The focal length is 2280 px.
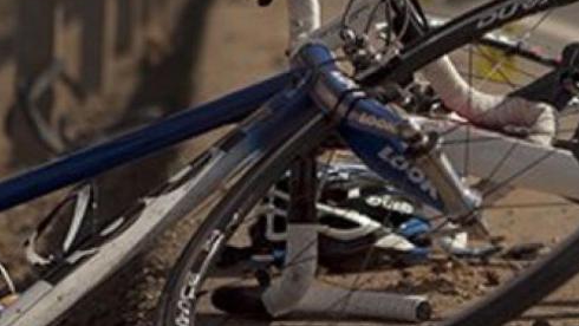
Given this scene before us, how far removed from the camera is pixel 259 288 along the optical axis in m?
4.18

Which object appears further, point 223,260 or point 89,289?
point 223,260

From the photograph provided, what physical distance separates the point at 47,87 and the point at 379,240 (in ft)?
12.5

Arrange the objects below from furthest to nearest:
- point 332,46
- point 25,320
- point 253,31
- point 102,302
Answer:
point 253,31, point 102,302, point 332,46, point 25,320

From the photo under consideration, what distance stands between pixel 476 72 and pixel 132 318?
815mm

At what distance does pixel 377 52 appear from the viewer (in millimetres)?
4153

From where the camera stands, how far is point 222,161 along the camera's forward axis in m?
3.85

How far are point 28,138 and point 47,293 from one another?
4.90 meters

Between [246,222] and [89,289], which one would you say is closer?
[89,289]

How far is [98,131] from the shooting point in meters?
9.56

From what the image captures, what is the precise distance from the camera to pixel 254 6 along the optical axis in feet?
51.9

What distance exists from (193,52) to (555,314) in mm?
10176

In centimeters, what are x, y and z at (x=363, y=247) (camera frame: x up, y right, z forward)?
(-17, 15, 452)

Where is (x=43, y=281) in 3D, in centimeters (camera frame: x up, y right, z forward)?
(-18, -38, 353)

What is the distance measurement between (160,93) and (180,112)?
765cm

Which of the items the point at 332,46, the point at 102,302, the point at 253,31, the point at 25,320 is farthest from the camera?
the point at 253,31

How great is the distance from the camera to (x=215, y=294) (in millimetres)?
4194

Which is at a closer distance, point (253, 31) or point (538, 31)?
point (538, 31)

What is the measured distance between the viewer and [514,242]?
16.6 ft

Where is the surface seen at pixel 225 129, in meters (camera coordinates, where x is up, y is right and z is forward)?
(0.06, -0.12, 4.17)

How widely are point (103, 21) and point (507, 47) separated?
658 cm

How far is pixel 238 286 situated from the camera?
13.8 feet

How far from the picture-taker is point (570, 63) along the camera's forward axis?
4.27m
